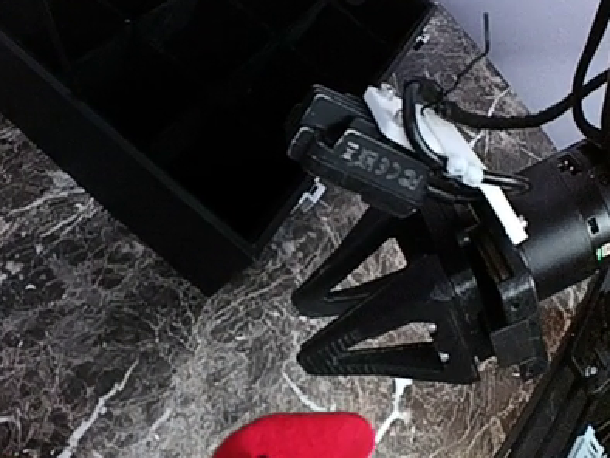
### How far are the point at [157, 441] and the point at [140, 373] from each other (inches)?
Around 1.7in

### Find the depth of the point at [508, 280]. In inches, please.
Around 6.9in

### What's the distance from my viewpoint to the point at [140, 373] (inches)?
Around 11.8in

### In the actual world, the point at [313, 146] is how far from the point at [508, 280] (inches)?
Around 3.2in

### Can you tell me which is farther away, the point at [313, 146] or the point at [157, 441]?
The point at [157, 441]

### Can you tell me which is farther away, the point at [562, 192] or the point at [54, 132]?
The point at [54, 132]

